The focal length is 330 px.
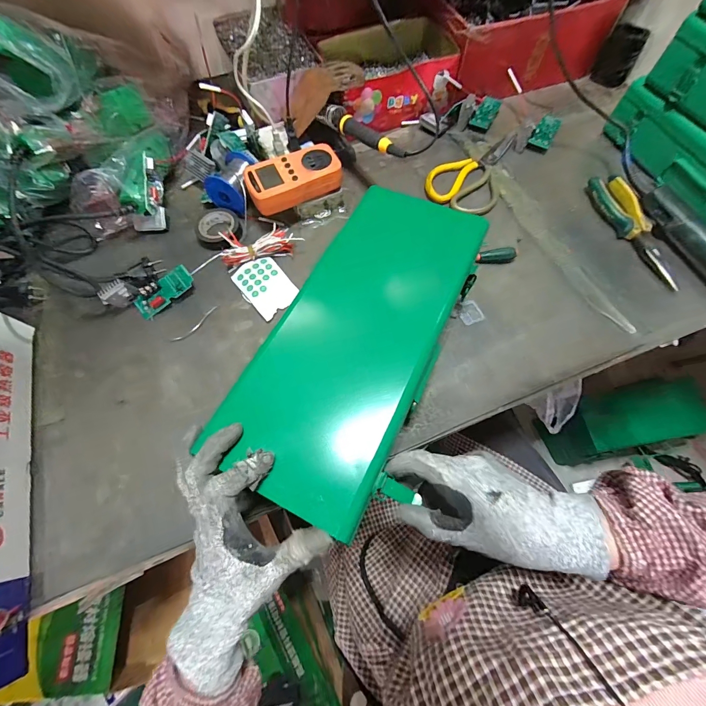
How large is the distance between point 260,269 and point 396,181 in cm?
25.6

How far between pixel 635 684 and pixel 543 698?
49mm

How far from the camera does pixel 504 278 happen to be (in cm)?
45.1

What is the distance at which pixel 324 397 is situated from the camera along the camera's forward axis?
344 millimetres

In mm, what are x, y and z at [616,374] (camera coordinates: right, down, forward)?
(909, 74, 1146)

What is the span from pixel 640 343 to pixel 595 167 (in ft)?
1.006

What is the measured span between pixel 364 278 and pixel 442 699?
0.350m

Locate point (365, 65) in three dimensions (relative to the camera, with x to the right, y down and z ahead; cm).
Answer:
(2.2, -51.2, 59.2)

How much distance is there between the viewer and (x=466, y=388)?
15.34 inches

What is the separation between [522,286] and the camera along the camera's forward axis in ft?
1.456

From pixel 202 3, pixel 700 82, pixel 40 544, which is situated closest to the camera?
pixel 40 544

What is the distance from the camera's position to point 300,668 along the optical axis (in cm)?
69.8

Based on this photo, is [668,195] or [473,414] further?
[668,195]

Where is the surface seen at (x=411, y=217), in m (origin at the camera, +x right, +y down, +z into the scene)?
(0.068, -0.158, 0.386)

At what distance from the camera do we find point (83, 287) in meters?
0.410

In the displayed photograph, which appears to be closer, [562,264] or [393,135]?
[562,264]

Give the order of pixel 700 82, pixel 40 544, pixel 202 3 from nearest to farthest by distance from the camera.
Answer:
pixel 40 544
pixel 700 82
pixel 202 3

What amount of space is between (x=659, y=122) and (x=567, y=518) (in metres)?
0.570

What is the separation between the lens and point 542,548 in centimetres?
24.5

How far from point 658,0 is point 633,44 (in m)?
0.055

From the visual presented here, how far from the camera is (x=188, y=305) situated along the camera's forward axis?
443 mm

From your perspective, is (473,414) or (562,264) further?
(562,264)

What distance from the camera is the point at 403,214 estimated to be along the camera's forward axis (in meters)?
0.388
